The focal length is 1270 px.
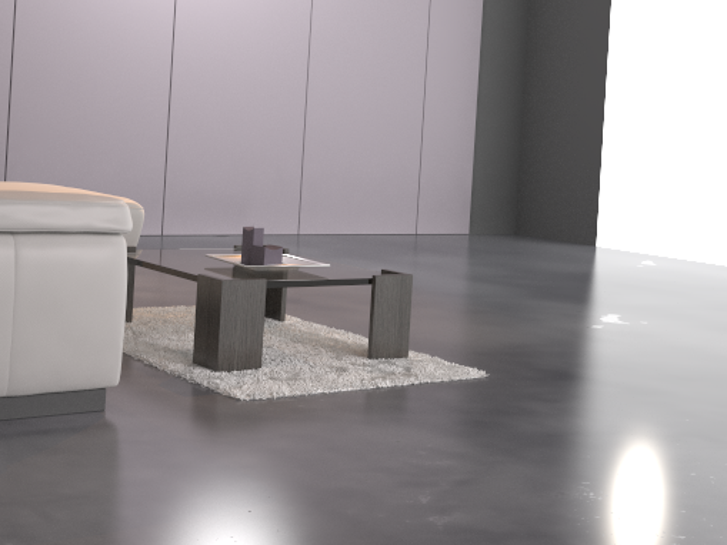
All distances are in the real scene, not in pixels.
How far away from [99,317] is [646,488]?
137 cm

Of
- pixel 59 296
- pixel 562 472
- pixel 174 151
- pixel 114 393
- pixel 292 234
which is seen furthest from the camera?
pixel 292 234

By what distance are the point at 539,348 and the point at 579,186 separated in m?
4.77

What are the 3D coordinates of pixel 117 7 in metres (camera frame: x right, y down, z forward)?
(-1.48, -1.59, 7.57)

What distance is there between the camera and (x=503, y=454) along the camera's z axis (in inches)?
119

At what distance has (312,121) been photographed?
8472mm

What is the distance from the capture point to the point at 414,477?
9.16 feet

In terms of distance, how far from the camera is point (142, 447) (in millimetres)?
2931

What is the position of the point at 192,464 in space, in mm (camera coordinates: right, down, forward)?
(-368, 410, 2809)

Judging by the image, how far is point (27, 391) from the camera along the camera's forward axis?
10.2 feet

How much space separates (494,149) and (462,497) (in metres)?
6.99

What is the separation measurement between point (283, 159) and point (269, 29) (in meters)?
0.86

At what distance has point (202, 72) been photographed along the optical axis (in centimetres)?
795

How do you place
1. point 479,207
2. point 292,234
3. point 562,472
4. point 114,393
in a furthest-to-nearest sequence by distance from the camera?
point 479,207 > point 292,234 > point 114,393 > point 562,472

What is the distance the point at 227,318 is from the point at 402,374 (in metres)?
0.56

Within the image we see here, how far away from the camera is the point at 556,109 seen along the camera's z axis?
9.27 m

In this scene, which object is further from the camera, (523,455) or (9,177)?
(9,177)

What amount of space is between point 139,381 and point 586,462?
1322mm

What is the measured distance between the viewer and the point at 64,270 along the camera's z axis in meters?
3.11

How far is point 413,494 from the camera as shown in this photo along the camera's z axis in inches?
105

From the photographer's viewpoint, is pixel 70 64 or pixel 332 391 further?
pixel 70 64

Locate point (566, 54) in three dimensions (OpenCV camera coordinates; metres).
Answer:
(1.50, -1.60, 9.17)

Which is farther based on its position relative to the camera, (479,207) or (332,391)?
(479,207)
